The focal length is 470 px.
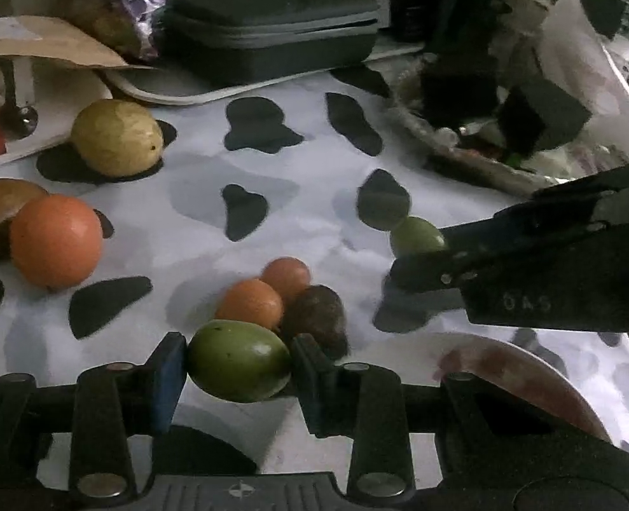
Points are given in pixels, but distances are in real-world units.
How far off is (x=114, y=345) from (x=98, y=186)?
0.400ft

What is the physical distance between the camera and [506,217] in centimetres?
23.0

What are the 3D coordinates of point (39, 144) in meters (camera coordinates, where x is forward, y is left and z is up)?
(0.291, 0.196, 0.080)

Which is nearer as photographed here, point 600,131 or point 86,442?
point 86,442

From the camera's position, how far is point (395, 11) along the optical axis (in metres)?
0.54

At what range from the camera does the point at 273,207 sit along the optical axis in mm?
310

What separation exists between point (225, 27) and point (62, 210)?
0.22 m

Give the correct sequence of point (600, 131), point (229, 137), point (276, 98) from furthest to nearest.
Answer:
1. point (600, 131)
2. point (276, 98)
3. point (229, 137)

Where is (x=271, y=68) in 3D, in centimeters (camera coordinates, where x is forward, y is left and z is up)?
(39.4, 3.4, 16.4)

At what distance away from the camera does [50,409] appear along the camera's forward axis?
0.272 feet

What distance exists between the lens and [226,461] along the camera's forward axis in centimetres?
19.9

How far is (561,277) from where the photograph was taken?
0.16m

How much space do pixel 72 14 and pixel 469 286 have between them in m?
0.39

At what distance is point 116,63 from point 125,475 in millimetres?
345

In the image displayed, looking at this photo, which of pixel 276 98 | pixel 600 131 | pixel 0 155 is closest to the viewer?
pixel 0 155

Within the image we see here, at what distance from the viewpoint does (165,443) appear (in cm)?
19.6

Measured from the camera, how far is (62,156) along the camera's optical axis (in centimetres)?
29.6

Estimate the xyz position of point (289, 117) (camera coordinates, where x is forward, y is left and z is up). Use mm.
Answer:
(383, 20, 115)

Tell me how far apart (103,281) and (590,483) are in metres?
0.25

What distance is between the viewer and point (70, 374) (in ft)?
0.67

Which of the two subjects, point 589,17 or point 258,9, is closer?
point 258,9

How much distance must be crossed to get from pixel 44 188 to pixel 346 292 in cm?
20.8

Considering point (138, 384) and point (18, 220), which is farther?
point (18, 220)
